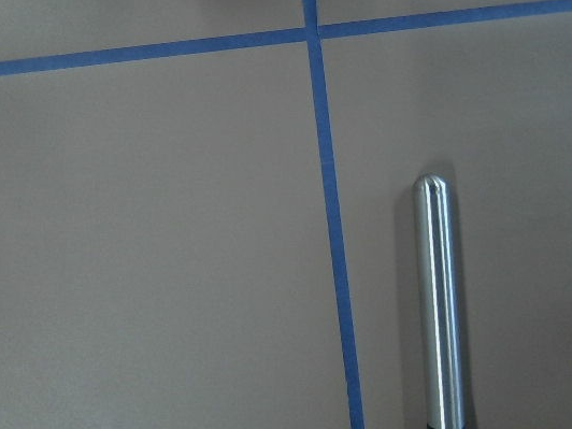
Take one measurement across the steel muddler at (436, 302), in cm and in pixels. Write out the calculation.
Actual size ≈ 2.5 cm
Opposite edges: (422, 303), (457, 301)
Size in the image = √((457 − 422)² + (303 − 301)²) = 35 px
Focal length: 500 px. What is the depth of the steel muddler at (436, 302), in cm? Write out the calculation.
Depth = focal length × actual size / size in the image = 500 × 2.5 / 35 = 35.7 cm
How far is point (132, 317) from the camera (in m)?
0.358
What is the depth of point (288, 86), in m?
0.358
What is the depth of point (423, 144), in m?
0.360
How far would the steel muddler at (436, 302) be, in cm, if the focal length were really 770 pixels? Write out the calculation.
Depth = focal length × actual size / size in the image = 770 × 2.5 / 35 = 55.0 cm
